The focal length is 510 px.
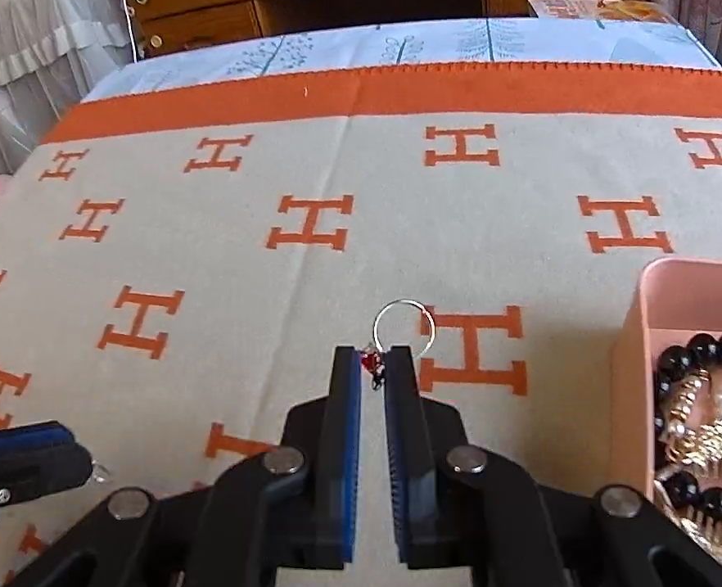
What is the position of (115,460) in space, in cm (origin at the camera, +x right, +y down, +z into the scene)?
(-11.3, 8.1, 20.5)

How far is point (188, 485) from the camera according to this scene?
194 millimetres

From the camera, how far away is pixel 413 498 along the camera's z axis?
0.237 ft

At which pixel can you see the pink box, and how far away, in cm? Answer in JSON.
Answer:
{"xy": [639, 322], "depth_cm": 15.7}

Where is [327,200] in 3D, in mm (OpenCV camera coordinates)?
(-20, -54, 292)

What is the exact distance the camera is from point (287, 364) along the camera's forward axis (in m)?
0.225

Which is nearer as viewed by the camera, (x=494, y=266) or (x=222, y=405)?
(x=222, y=405)

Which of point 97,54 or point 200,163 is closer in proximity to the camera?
point 200,163

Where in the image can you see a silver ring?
[403,318]

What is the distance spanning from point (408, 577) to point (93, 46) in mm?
1339

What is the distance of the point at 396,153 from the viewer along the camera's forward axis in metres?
0.310

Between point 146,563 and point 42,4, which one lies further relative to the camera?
point 42,4

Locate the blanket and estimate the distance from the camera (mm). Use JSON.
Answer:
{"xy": [336, 256], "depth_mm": 262}

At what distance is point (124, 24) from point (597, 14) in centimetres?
114.9

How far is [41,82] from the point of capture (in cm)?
110.1

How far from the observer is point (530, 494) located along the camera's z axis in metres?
0.067

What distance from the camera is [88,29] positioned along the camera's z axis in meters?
1.004

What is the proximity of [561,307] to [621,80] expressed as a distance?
8.98 inches

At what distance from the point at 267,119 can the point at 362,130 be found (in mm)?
83

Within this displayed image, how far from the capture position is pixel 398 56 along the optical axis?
1.332 feet
